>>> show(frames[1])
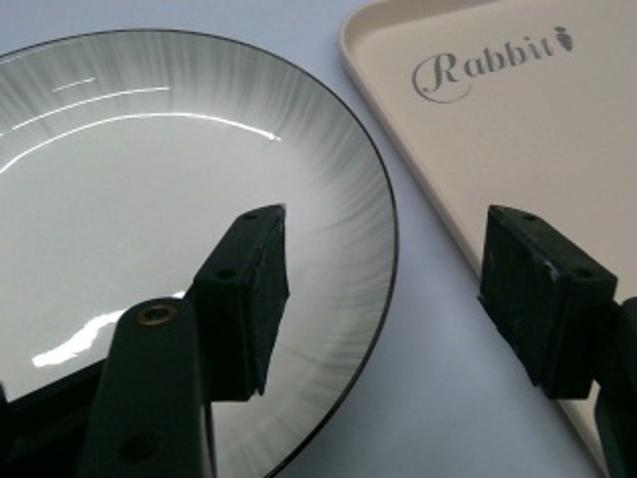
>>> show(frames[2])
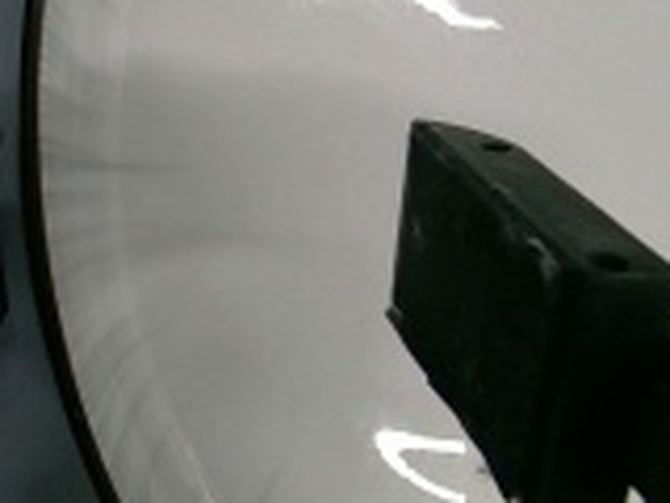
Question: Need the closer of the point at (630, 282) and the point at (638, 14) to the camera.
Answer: The point at (630, 282).

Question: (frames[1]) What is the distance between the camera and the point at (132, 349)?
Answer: 6.3 cm.

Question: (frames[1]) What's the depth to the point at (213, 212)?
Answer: 17.0 cm.

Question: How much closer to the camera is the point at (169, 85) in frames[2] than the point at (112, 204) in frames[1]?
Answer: 5.1 cm.

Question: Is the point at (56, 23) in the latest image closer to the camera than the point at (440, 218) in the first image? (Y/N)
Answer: Y.

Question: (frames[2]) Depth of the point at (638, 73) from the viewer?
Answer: 17.1 cm.

